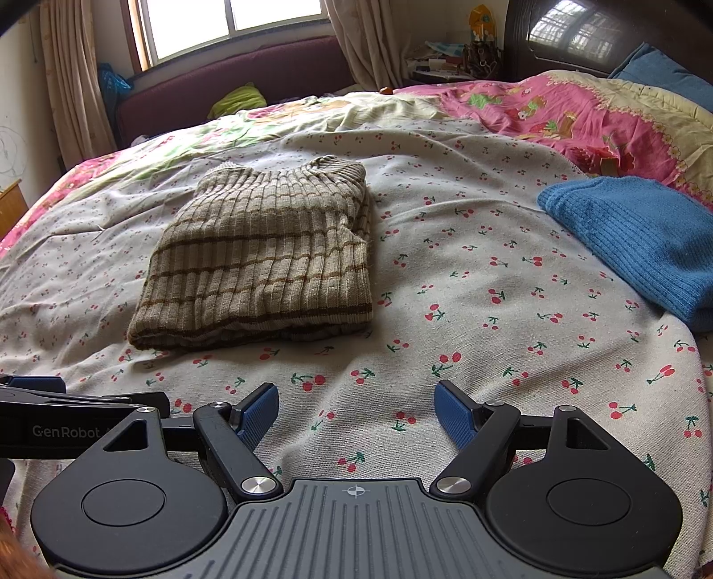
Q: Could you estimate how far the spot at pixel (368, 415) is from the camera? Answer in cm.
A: 15.4
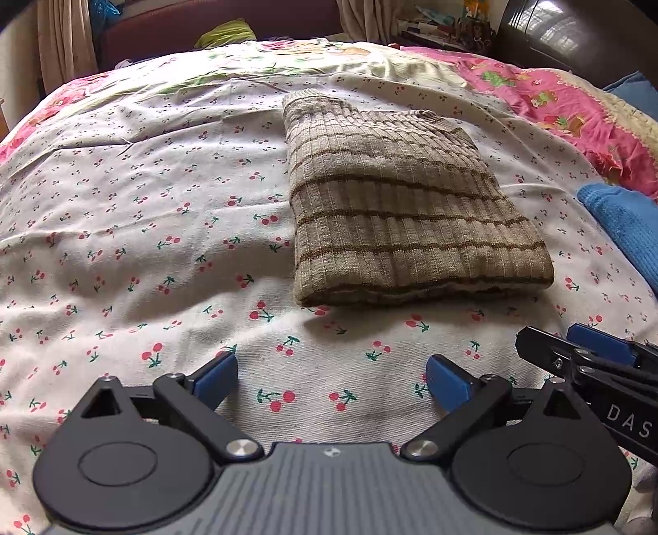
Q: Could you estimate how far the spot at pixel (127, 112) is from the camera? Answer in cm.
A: 38.0
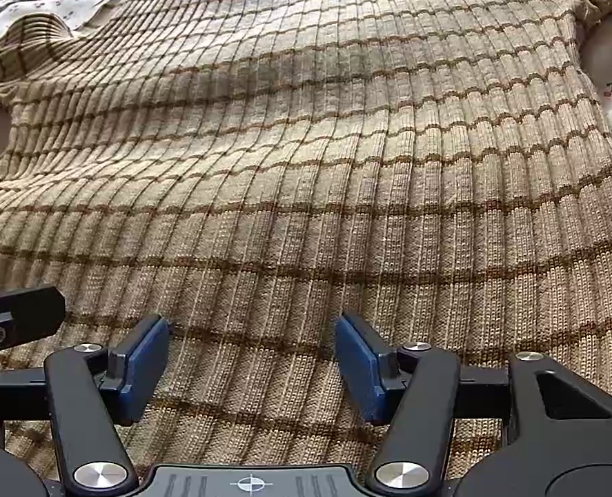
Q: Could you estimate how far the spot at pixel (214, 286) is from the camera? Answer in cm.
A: 18.2
